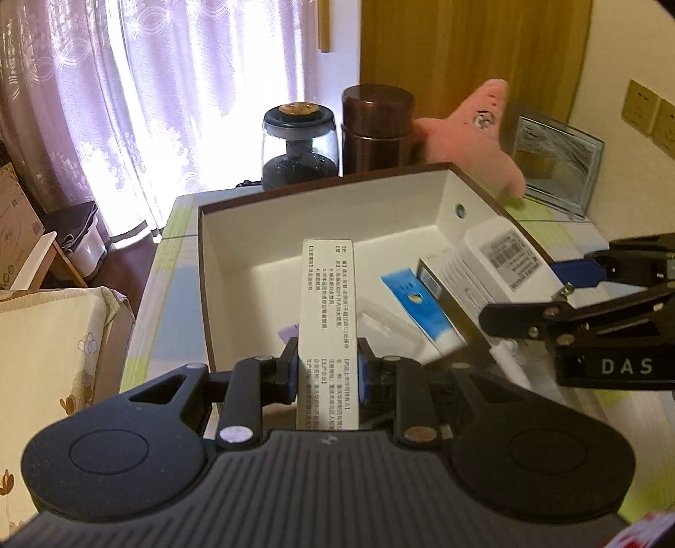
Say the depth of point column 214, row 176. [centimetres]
143.6cm

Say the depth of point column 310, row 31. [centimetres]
101.4cm

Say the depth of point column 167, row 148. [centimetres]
127.0cm

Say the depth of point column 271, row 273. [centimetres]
42.1cm

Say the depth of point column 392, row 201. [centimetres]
42.5cm

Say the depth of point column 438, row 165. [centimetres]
40.7cm

